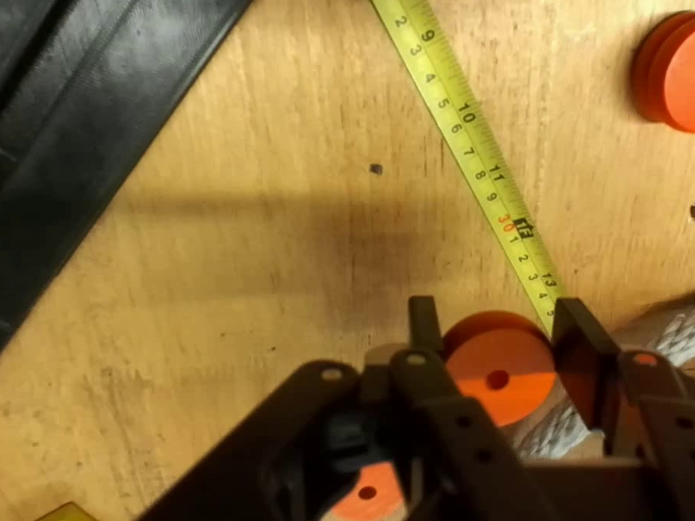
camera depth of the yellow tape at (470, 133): 193 millimeters
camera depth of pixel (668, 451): 86 millimeters
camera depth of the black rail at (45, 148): 183 millimeters
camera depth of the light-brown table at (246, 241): 207 millimeters
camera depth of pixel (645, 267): 222 millimeters
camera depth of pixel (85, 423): 236 millimeters
